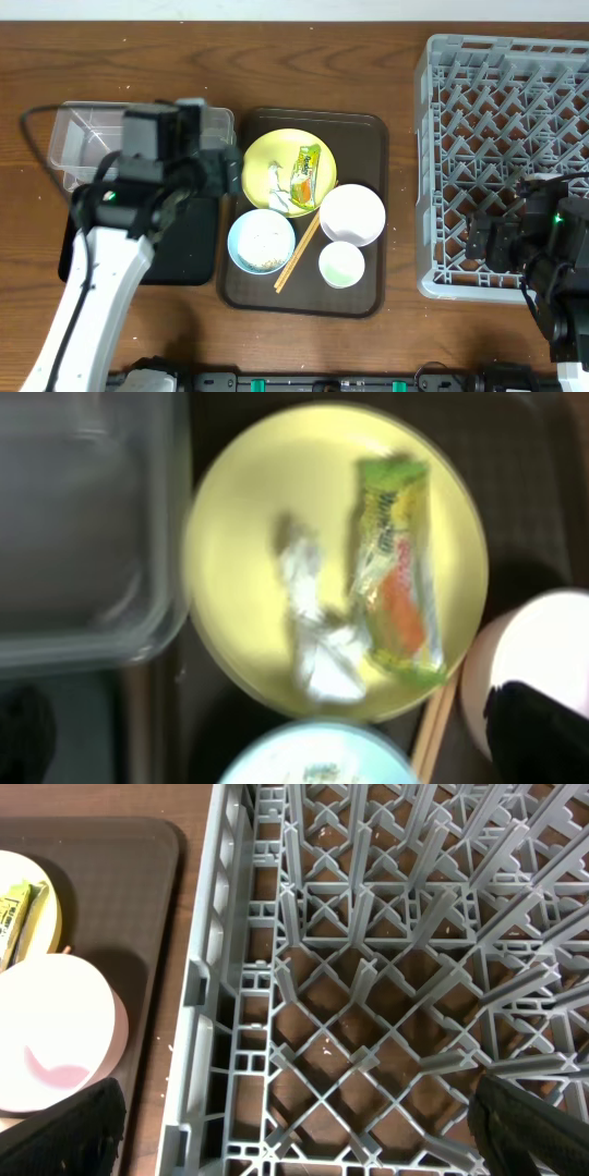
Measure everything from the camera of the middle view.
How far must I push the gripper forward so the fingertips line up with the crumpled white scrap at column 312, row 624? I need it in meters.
0.17
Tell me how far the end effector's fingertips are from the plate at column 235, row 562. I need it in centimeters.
21
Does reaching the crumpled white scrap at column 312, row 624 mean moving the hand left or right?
right
